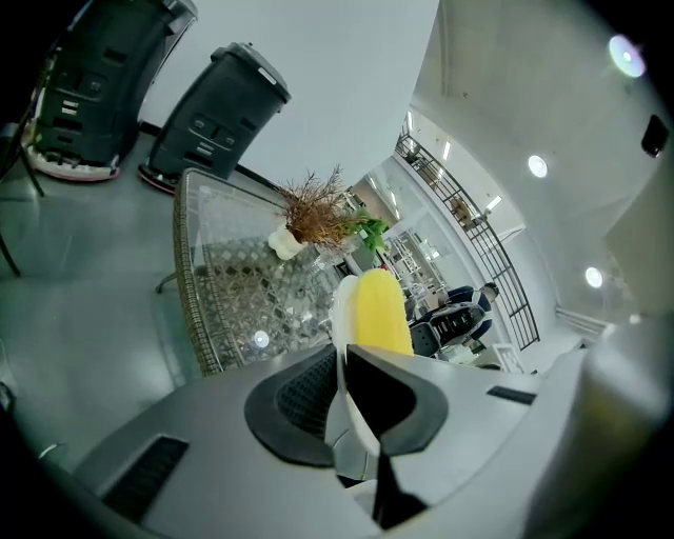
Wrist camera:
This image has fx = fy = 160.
Is the spot at (463, 230) in front of the spot at (230, 145), as seen from the camera? Return a boolean.
False
Is the spot at (469, 223) in front of the spot at (302, 317), as seen from the camera? Return a boolean.
False
Is the spot at (362, 173) in front of the spot at (360, 158), as seen from the camera? Return a boolean.
False
What is the Euclidean distance between the spot at (463, 230) and the spot at (230, 145)? Use a full sentence.
Taking depth into account, the spot at (463, 230) and the spot at (230, 145) are 5.2 m apart.
